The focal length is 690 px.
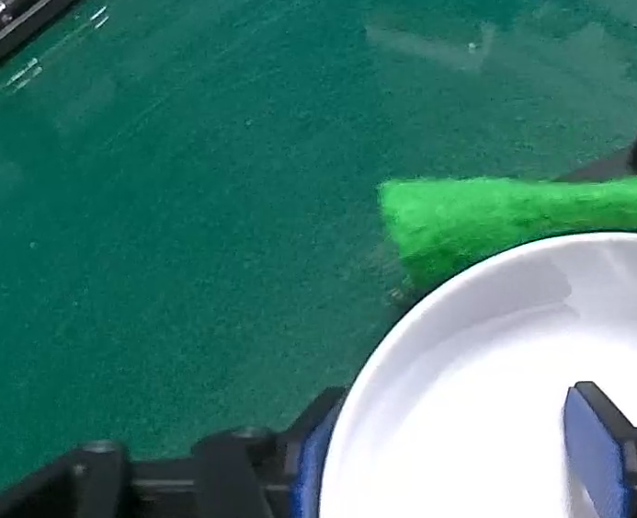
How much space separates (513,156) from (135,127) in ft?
0.47

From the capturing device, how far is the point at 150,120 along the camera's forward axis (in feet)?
0.86

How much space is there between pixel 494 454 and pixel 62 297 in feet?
0.51

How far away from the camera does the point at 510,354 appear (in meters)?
0.14

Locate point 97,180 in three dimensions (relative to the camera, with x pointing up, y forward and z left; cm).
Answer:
(2.8, 24.9, 8.4)

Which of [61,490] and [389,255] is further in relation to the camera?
[389,255]

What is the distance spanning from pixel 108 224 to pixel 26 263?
0.04 meters

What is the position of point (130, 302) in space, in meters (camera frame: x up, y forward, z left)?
(-0.014, 0.217, 0.062)

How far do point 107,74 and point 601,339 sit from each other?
9.16 inches

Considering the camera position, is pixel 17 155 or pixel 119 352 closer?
pixel 119 352

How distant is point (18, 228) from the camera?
24.6cm

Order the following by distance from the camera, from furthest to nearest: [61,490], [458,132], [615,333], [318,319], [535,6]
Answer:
1. [535,6]
2. [458,132]
3. [318,319]
4. [615,333]
5. [61,490]

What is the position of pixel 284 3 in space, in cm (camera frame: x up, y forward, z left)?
(11.0, 28.3, 1.8)

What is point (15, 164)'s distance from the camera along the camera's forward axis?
0.27 m

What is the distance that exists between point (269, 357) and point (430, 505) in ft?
0.25

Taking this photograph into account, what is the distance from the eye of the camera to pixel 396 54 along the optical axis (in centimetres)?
25.1

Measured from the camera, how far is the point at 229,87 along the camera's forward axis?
260 millimetres

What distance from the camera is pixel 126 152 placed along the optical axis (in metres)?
0.25

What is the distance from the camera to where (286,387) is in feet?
0.62

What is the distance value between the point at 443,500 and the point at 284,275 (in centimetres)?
9.5

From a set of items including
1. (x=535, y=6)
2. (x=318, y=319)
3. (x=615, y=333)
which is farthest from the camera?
(x=535, y=6)

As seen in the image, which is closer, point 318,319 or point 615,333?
point 615,333

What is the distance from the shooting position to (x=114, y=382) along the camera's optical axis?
0.20 metres
